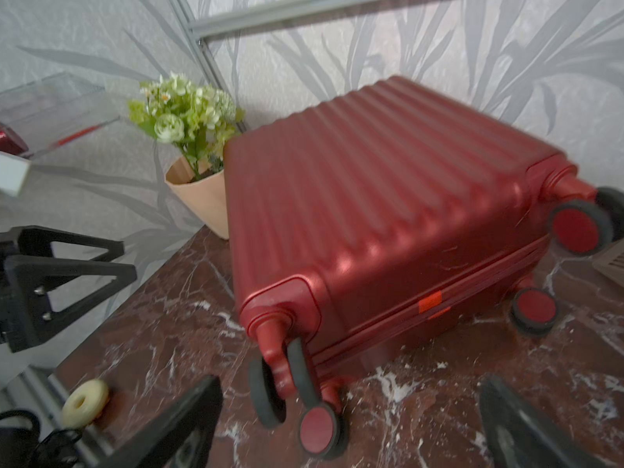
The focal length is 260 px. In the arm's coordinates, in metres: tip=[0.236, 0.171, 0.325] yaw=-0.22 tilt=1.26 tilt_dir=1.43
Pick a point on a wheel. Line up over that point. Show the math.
Wheel: at (581, 229)
Where the gripper would land: below the image
Error right in the image ~ 0.205 m
Error up in the image ~ 0.157 m
Image right, in the arm's axes = (cos(yaw), sin(yaw)) = (cos(-0.22), sin(-0.22)) = (0.976, -0.218)
Image up, in the arm's axes = (-sin(yaw), cos(yaw)) = (0.218, 0.976)
Move = error right * image right + error up * image up = 0.205 * (0.976, -0.218) + 0.157 * (0.218, 0.976) = (0.234, 0.109) m
Target = tip + move = (0.236, 0.171) + (0.234, 0.109) = (0.470, 0.280) m
Distance to move = sqrt(0.234**2 + 0.109**2) = 0.258 m
Lined up before moving (within 0.02 m)? 0.258 >= 0.02, so no
